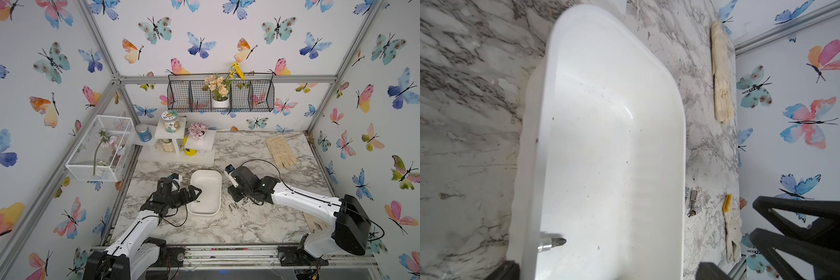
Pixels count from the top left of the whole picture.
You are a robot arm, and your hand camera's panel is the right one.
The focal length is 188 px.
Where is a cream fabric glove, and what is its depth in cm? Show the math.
Position in the image: (720, 80)
Endpoints: (719, 20), (725, 124)
Apparent span = √((725 - 719)² + (124 - 20)²) = 104 px
Physical span ≈ 26.7 cm
Distance from the camera = focal length × physical span / apparent span = 188 × 26.7 / 104 = 48.3 cm
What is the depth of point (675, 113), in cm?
18.9
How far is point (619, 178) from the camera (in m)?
0.22
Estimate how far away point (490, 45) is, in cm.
13.5
